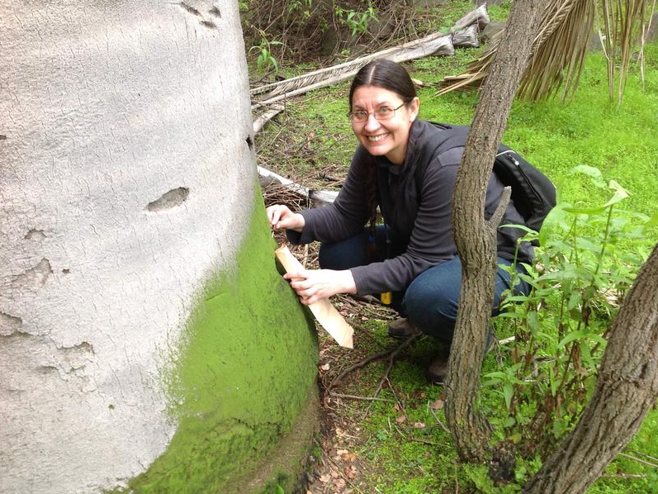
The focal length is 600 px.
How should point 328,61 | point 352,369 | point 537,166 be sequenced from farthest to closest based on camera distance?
1. point 328,61
2. point 537,166
3. point 352,369

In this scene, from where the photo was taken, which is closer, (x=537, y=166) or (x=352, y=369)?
(x=352, y=369)

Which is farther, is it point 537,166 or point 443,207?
point 537,166

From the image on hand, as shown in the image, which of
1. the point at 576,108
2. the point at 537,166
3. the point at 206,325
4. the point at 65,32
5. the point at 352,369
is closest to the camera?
the point at 65,32

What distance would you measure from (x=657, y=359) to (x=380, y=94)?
4.27 feet

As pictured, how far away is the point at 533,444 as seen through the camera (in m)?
1.77

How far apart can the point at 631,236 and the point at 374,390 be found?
127 centimetres

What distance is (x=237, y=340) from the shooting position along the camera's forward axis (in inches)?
67.5

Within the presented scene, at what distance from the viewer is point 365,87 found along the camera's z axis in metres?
2.15

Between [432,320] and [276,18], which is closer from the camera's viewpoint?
[432,320]

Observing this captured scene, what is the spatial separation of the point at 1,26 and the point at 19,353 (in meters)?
0.68

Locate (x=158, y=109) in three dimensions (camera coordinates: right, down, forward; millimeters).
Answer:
(-395, -318, 1377)

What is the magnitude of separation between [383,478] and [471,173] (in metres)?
1.12

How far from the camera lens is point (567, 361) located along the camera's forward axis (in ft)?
5.30

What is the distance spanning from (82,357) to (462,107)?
459 cm

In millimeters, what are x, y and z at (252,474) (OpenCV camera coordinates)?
(-229, 679, 1779)

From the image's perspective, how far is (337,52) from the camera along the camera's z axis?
7.65 m

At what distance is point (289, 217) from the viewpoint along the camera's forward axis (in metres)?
2.51

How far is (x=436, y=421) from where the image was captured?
2237 millimetres

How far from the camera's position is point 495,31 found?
6.95 meters

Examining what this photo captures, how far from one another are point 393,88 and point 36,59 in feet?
4.22

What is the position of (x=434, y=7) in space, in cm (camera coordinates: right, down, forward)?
(144, -328, 815)

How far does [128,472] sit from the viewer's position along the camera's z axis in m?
1.48
